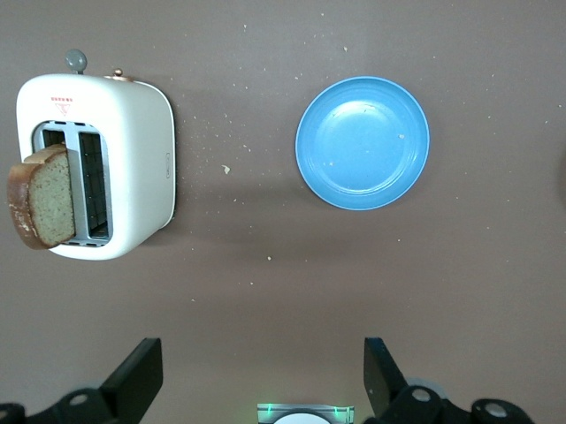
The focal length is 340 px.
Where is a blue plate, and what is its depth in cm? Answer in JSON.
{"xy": [363, 132], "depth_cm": 52.2}
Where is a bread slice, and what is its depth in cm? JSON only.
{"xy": [40, 198], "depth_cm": 35.5}
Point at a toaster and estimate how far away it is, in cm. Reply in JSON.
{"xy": [112, 119], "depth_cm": 38.1}
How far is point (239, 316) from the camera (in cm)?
63.0
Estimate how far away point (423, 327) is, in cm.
62.3
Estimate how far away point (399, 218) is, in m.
0.566
